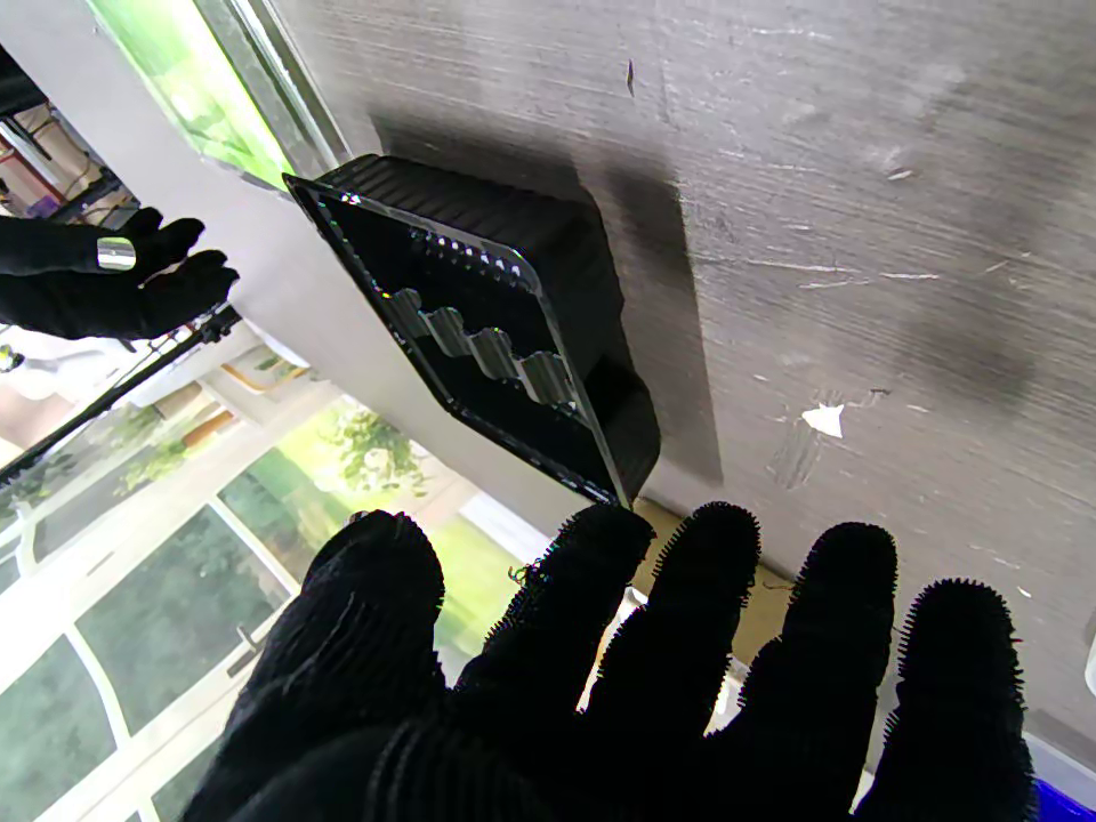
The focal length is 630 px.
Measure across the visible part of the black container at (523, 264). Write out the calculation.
Actual span ≈ 15.1 cm
Edge pixels: (416, 163), (642, 482)
Span in pixels = √((642 − 416)² + (482 − 163)²) = 391 px
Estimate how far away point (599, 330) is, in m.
0.205
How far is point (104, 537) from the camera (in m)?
0.803
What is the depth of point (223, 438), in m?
0.880
